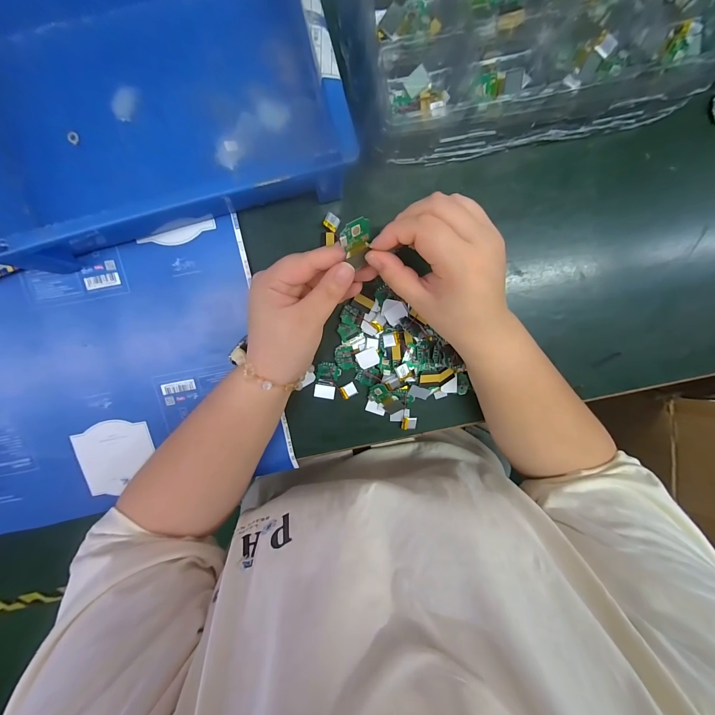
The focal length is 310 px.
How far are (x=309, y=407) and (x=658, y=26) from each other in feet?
1.474

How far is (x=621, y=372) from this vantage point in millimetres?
361

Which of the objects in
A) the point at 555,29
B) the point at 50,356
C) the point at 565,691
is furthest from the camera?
the point at 50,356

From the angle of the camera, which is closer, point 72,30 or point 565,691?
point 565,691

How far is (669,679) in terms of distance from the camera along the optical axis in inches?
6.27

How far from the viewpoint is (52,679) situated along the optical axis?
18.3 cm

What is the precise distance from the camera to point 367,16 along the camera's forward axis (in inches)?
9.02

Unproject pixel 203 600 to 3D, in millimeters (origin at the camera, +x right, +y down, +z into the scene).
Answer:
(-114, 180, 228)

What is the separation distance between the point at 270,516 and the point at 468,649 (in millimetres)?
172

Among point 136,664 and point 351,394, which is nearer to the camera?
point 136,664

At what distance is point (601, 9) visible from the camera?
0.245 metres

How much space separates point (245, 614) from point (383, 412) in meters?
0.203

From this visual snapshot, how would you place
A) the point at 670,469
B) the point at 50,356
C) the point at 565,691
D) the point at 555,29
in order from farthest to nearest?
the point at 670,469, the point at 50,356, the point at 555,29, the point at 565,691

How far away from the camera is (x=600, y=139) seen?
1.025ft

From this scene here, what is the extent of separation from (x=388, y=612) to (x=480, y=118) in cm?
38.8

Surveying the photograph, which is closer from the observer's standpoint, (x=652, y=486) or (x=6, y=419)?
(x=652, y=486)

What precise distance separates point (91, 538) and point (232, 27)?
45.9 centimetres

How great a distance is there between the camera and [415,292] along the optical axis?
0.752ft

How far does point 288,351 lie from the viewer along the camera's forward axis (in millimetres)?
237

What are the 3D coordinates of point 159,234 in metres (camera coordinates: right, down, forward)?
(-0.191, -0.118, 0.296)

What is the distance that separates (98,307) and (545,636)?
1.436 ft

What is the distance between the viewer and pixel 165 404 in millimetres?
318

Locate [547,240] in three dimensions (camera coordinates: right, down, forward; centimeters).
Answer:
(20.0, -12.3, 32.5)
